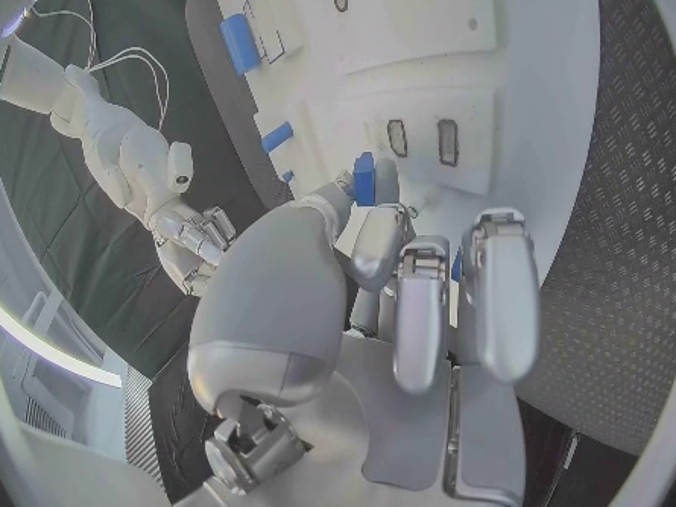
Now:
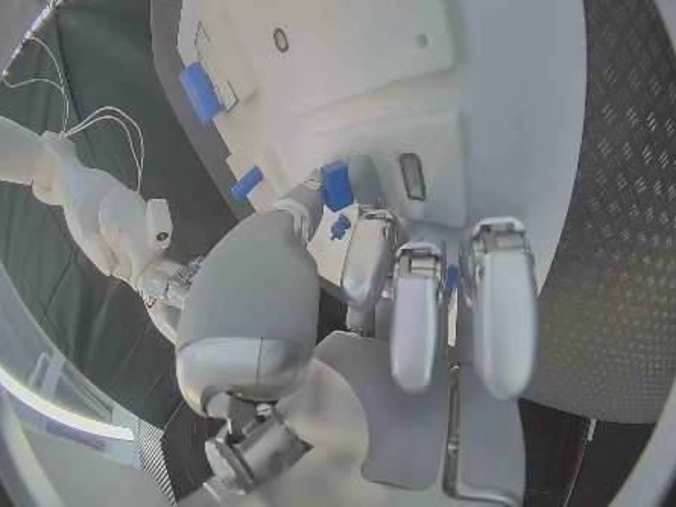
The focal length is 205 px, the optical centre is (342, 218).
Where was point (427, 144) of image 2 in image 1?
[465, 114]
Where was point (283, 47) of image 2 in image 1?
[342, 8]
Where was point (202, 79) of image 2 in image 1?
[243, 31]
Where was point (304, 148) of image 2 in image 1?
[343, 107]
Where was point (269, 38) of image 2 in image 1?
out of view
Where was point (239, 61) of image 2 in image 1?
[290, 16]
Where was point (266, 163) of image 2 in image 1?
[299, 120]
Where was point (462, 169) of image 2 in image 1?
[492, 141]
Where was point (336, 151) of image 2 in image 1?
[377, 113]
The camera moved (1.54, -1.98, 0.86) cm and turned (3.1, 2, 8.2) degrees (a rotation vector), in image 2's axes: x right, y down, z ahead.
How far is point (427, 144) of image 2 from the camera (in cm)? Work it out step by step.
Match in image 1: (465, 114)
Lens distortion: too large to triangulate
Depth: about 8.6 cm
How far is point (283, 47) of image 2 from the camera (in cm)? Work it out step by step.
Match in image 1: (342, 8)
Lens distortion: too large to triangulate
Depth: about 10.4 cm
